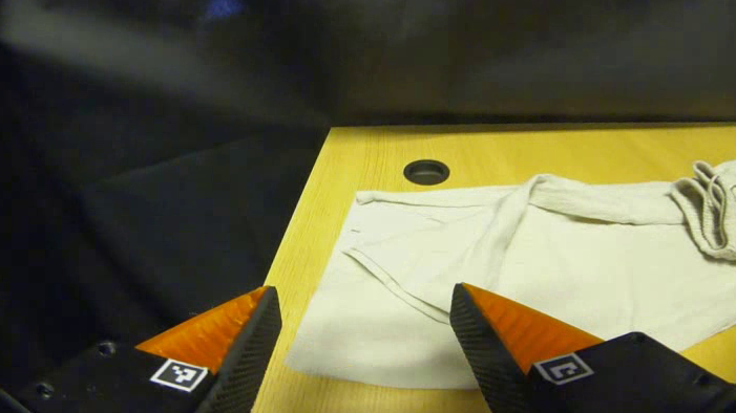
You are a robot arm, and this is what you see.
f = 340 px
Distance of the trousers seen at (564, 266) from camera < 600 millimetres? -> yes
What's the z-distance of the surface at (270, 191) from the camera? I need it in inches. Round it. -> 21 inches
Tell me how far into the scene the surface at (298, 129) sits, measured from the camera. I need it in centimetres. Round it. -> 46 centimetres
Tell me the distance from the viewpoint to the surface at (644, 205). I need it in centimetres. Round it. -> 27 centimetres
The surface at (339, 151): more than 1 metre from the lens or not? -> no
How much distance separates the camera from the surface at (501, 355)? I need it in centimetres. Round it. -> 9 centimetres
